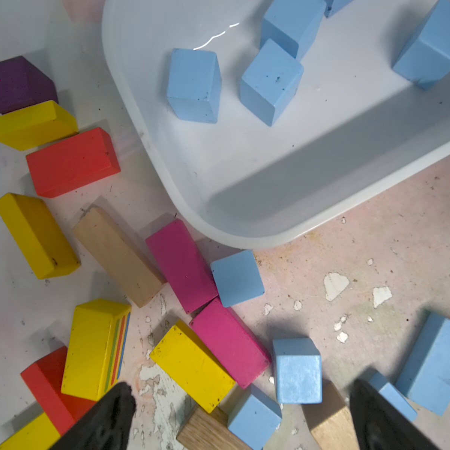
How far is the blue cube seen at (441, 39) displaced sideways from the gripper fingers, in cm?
right: 13 centimetres
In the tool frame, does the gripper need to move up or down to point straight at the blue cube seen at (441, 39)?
up
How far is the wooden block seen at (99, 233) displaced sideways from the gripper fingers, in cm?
left: 10 centimetres
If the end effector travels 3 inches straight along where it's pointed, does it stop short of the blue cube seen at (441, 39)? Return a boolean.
true
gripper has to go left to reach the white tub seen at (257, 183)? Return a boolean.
false
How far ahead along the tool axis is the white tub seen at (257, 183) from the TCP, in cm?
13 centimetres
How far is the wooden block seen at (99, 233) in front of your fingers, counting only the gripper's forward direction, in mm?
107 millimetres
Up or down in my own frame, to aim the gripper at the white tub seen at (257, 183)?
up
